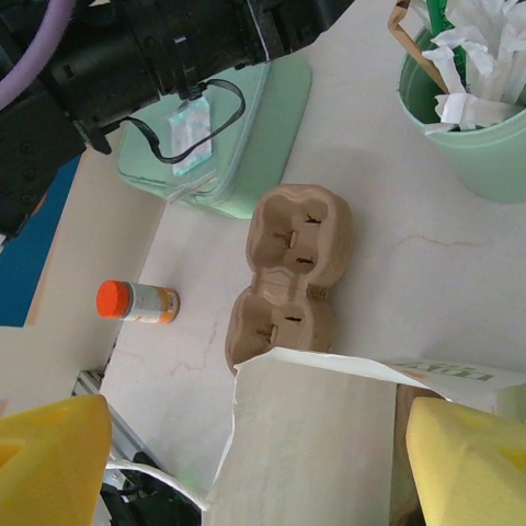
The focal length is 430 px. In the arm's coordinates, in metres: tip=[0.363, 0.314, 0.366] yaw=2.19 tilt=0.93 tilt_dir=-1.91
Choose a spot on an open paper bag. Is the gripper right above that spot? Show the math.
Open paper bag: at (321, 438)
Spot straight below the gripper: (511, 385)
Gap right in the image ≈ -0.098 m
Gap up in the image ≈ -0.034 m
Image right, in the arm's axes = (cos(yaw), sin(yaw)) = (cos(2.19), sin(2.19)) = (-0.580, 0.814)
Image up, in the arm's axes = (-sin(yaw), cos(yaw)) = (-0.814, -0.580)
Move = gap right · image right + gap up · image up = -0.098 · (-0.580, 0.814) + (-0.034) · (-0.814, -0.580) = (0.085, -0.060) m
Goal = tip + move = (0.363, 0.314) + (0.085, -0.060) = (0.448, 0.254) m
Length of the move = √(0.085² + (-0.060)²) = 0.104 m
Lined up (within 0.02 m)? 0.104 ≥ 0.02, so no
